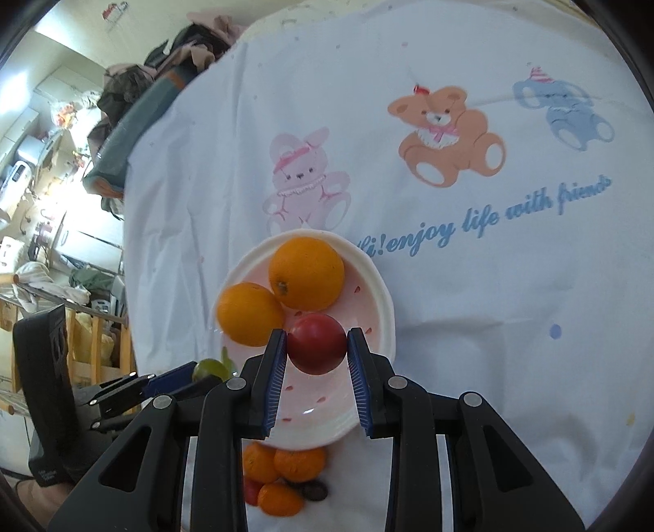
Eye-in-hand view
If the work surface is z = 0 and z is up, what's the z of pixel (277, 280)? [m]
0.043 metres.
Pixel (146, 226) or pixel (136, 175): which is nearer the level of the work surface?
Pixel (146, 226).
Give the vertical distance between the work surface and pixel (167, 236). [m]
0.026 metres.
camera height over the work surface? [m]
0.190 metres.
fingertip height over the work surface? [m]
0.073 metres.
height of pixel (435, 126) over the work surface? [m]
0.000 metres.
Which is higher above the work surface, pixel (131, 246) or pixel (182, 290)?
Pixel (131, 246).
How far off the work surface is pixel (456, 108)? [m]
0.000 metres.
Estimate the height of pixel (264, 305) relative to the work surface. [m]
0.034 metres.
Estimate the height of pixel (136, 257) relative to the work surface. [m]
0.050 metres.
